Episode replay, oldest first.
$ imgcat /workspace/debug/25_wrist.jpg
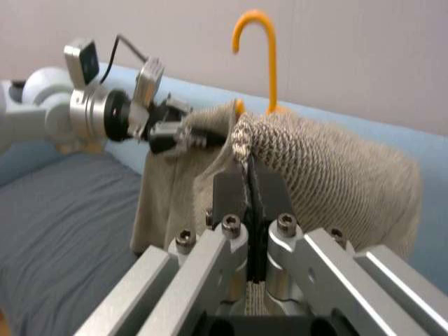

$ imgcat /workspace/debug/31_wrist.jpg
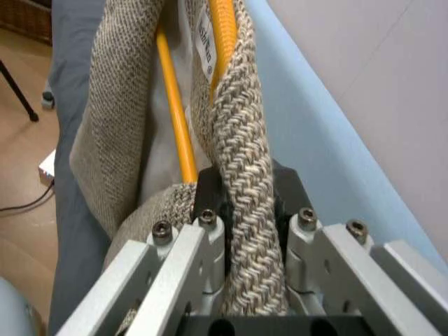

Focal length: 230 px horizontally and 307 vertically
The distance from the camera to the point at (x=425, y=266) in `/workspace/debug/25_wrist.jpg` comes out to 51.6 cm.
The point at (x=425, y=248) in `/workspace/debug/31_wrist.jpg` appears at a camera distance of 50.0 cm.
